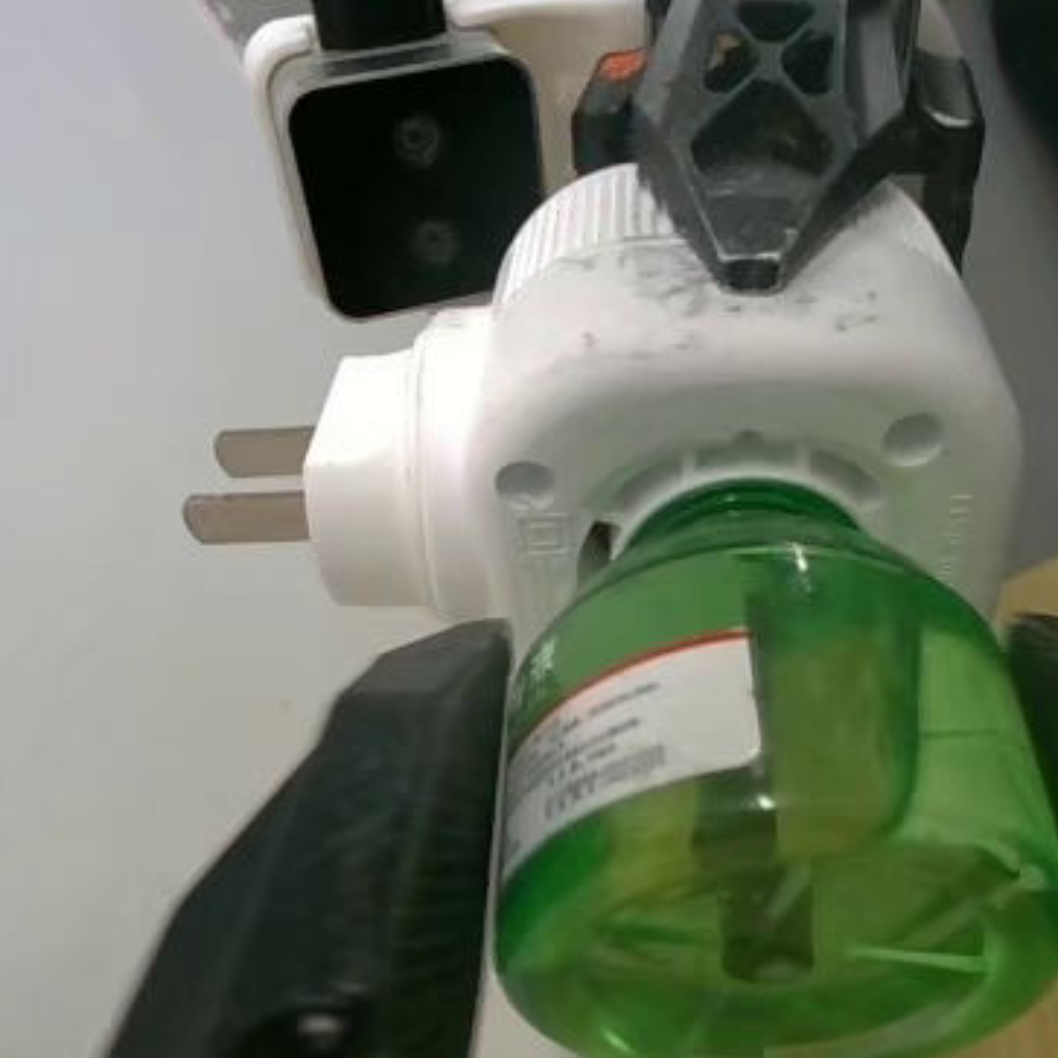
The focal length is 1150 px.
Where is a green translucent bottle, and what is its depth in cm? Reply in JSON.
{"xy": [782, 864], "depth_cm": 7.3}
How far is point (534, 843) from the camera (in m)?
0.079
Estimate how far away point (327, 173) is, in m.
0.193
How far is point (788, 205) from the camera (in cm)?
11.1
